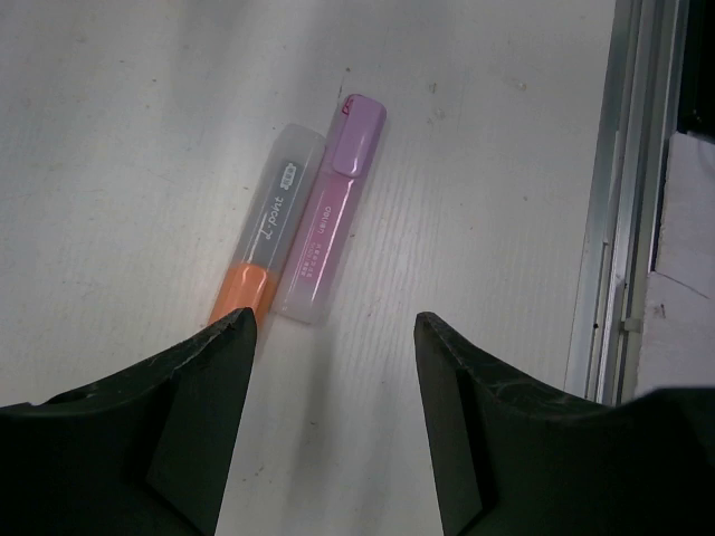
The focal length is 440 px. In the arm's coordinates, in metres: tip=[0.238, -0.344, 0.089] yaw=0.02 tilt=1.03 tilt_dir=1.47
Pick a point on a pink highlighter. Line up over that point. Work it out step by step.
Pink highlighter: pixel (311, 268)
Going straight down, the gripper lands at: (312, 324)
Error right in the picture ~ -0.001 m
Error up in the picture ~ 0.026 m
Picture right, in the arm's axes = (cos(yaw), sin(yaw)) = (cos(0.02), sin(0.02)) = (1.000, 0.020)
Picture up, in the arm's axes = (-sin(yaw), cos(yaw)) = (-0.020, 1.000)
Move = error right * picture right + error up * picture up = -0.001 * (1.000, 0.020) + 0.026 * (-0.020, 1.000) = (-0.002, 0.026) m
Goal = tip + move = (0.238, -0.344) + (-0.002, 0.026) = (0.236, -0.318) m
Distance to move = sqrt((-0.002)**2 + 0.026**2) = 0.026 m
Lined up before the move (within 0.02 m)? 0.026 >= 0.02, so no
